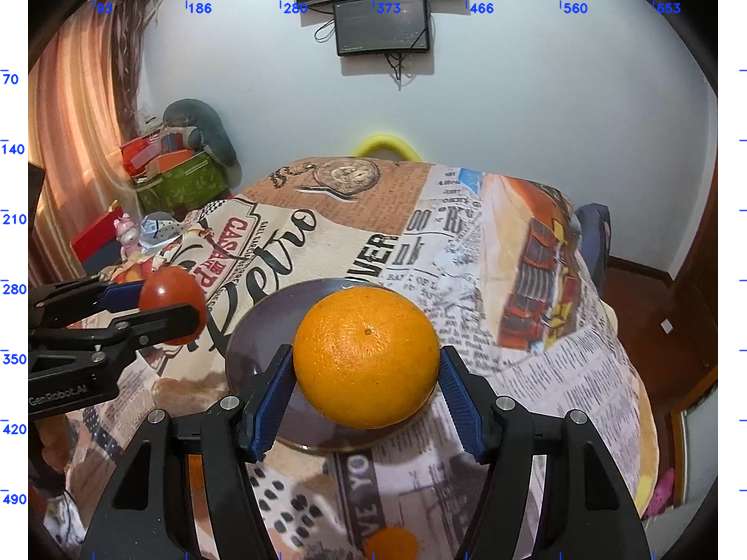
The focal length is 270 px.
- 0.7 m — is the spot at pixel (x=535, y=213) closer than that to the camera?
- yes
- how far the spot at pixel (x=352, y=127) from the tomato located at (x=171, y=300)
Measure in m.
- 1.250 m
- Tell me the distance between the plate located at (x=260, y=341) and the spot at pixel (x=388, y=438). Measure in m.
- 0.152 m
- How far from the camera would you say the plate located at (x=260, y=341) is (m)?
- 0.245 m
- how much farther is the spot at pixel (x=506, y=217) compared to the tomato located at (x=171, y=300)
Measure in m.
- 0.234 m
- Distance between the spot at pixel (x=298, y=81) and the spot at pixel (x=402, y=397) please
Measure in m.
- 1.406 m
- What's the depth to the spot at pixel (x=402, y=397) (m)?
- 0.093 m
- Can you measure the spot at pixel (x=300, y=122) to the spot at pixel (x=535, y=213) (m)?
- 1.214 m
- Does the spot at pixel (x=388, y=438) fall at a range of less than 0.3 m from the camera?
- yes
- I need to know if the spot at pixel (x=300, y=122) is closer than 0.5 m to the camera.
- no
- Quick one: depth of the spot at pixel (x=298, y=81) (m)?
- 0.986 m
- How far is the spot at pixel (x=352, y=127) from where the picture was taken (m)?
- 1.115 m
